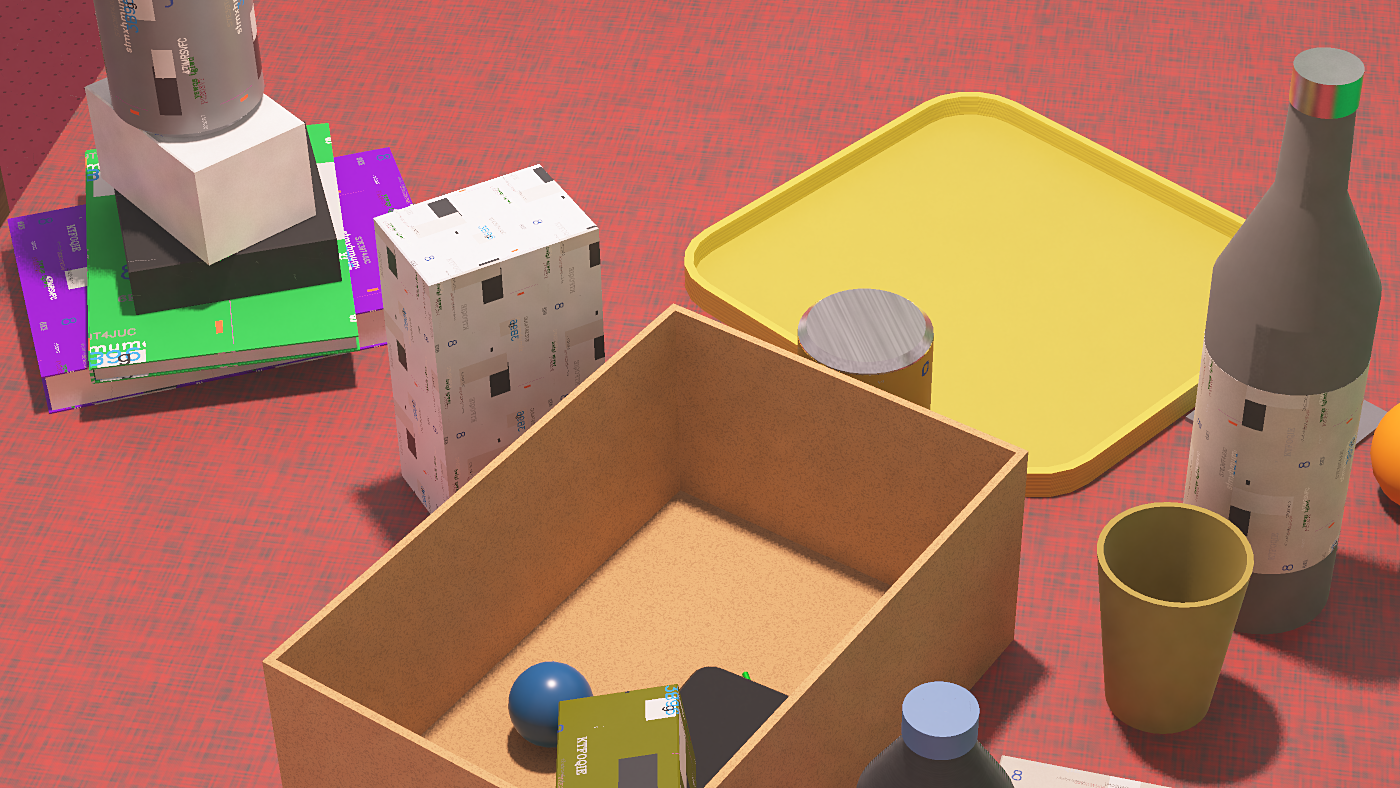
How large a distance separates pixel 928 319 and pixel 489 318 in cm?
21.3

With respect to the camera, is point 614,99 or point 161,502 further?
point 614,99

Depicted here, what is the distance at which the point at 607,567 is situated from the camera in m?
1.39

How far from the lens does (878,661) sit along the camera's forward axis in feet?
3.97

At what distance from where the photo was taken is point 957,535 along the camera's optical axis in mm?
1236

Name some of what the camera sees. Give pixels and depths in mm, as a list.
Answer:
- box [210,175]: 1452 mm
- cup [1160,637]: 1248 mm

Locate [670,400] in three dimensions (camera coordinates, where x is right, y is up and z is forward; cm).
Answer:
(-1.5, -0.3, 138.8)

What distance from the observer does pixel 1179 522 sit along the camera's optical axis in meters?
1.29

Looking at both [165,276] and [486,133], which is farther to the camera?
[486,133]

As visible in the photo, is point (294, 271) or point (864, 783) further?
point (294, 271)

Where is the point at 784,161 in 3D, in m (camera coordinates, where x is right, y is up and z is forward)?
(0.051, 0.140, 1.667)

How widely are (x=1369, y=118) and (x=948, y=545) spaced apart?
0.60 metres

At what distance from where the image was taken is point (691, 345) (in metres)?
1.36

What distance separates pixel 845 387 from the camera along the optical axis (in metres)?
1.32

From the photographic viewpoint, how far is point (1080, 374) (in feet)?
4.92

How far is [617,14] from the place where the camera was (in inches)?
70.84

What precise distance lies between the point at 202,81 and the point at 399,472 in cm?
22.8

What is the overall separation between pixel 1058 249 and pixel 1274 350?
35.8 centimetres
